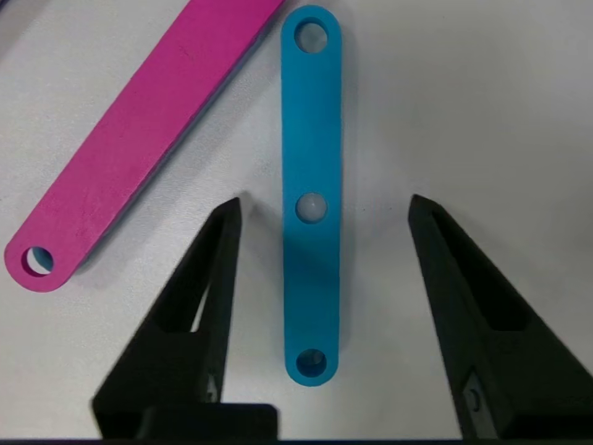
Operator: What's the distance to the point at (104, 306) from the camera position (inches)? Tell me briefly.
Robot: From the viewpoint of this photo, the point at (104, 306) is 5.3 in away.
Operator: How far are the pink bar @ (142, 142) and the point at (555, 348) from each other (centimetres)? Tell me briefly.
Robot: The 3D distance between the pink bar @ (142, 142) and the point at (555, 348) comes to 11.5 cm.
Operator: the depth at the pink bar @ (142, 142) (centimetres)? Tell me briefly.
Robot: In camera coordinates, the pink bar @ (142, 142) has a depth of 11.6 cm.
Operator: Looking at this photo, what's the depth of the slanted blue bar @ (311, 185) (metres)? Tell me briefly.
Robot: Along the camera's viewing axis, the slanted blue bar @ (311, 185) is 0.124 m out.
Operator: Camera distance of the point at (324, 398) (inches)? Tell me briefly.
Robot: Measured from the camera, the point at (324, 398) is 5.6 in away.
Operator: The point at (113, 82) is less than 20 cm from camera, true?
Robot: yes
